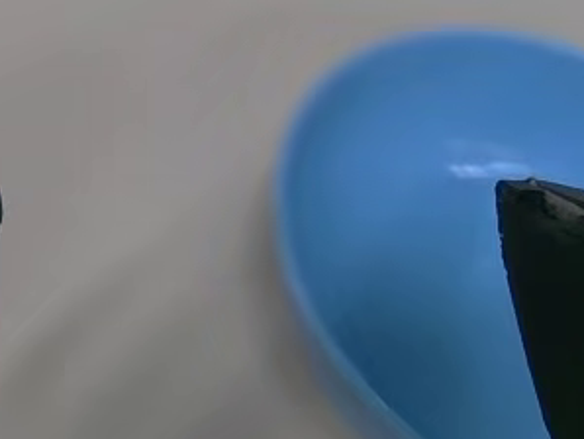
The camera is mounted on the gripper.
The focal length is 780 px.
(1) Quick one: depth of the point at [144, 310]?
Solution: 19.6 centimeters
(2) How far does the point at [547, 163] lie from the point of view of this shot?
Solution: 23.4 centimeters
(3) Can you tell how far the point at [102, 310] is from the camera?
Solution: 19.3 centimeters
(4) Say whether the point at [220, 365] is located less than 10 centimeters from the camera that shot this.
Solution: no
